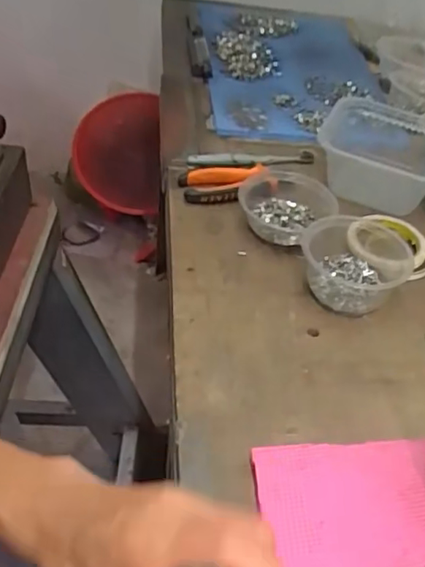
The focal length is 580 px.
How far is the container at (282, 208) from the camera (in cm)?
69.0
